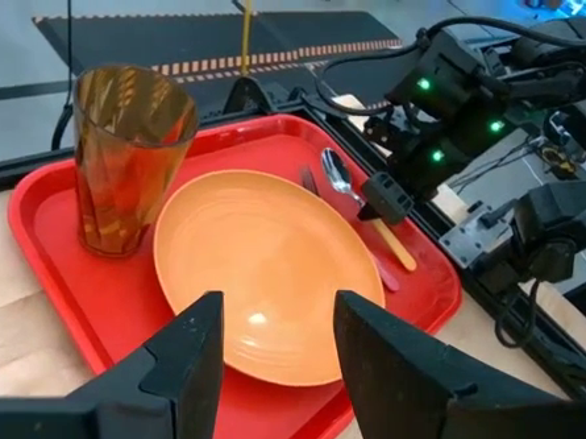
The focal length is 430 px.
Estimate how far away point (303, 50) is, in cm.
267.2
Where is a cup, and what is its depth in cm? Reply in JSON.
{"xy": [124, 157], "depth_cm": 29.4}
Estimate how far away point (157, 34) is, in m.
2.181
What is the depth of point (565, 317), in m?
0.601
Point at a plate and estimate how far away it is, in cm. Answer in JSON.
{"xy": [267, 269], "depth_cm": 45.4}
